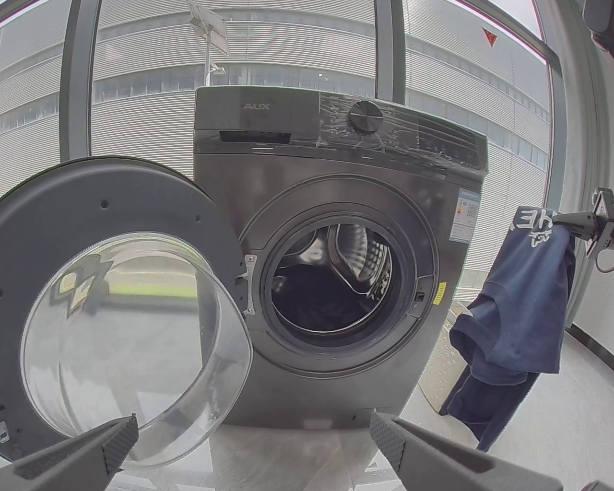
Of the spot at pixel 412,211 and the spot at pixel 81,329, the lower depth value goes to the spot at pixel 81,329.
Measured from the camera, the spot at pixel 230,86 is 38.6cm away.
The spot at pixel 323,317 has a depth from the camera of 66.0cm.
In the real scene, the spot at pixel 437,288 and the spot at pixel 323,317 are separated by 29.4cm, point to point.
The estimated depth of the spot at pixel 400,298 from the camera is 53.9cm.
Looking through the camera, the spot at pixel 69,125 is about 77.1cm away.
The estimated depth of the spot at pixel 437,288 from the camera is 54.0cm.
